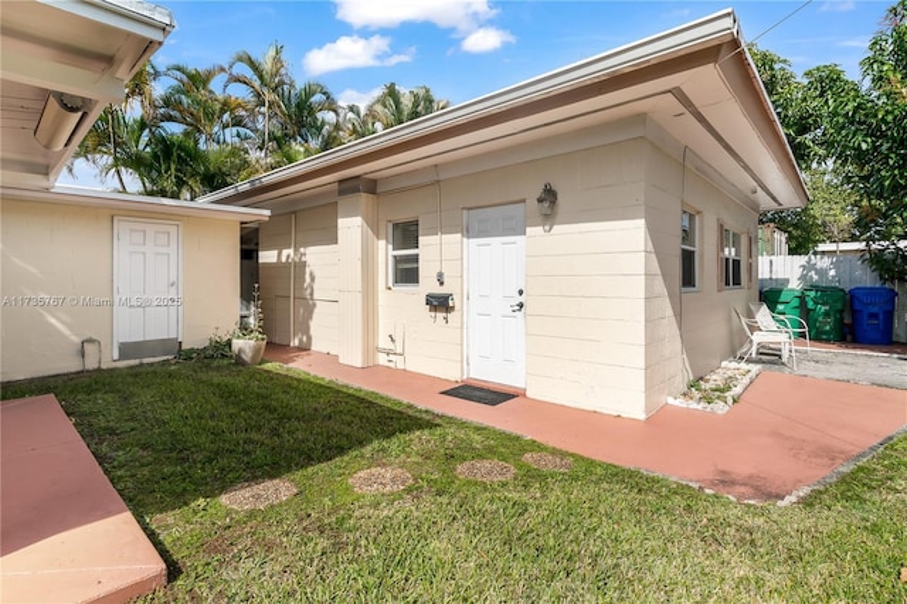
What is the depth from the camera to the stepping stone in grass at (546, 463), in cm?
336.9
